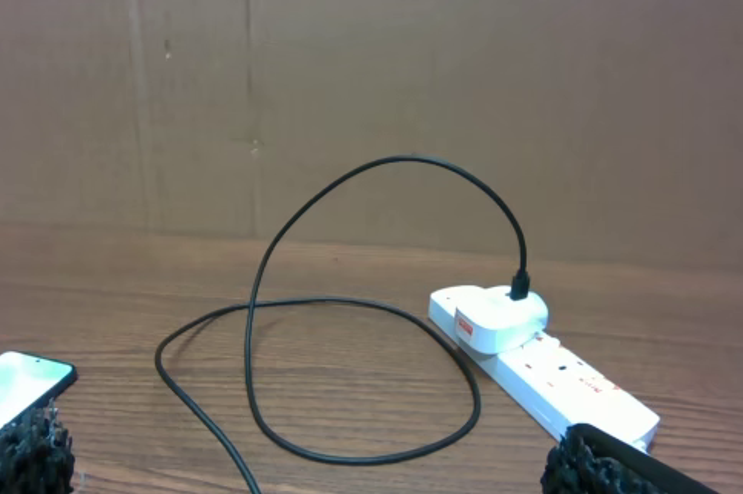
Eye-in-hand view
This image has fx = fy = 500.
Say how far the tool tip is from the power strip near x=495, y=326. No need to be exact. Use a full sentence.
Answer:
From the fingertips, the distance to the power strip near x=495, y=326 comes to 31 centimetres.
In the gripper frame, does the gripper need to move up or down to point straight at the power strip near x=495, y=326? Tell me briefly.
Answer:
Go down.
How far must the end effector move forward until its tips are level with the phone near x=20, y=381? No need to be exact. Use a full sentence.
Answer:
Only counting the approach direction, the phone near x=20, y=381 is forward of the fingertip plane by 23 centimetres.
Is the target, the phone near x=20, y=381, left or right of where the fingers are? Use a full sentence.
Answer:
In this image, the phone near x=20, y=381 sits on the gripper's left.
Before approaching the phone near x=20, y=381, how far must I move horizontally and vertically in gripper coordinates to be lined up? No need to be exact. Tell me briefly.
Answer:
The gripper should go 23 centimetres left and 17 centimetres down.
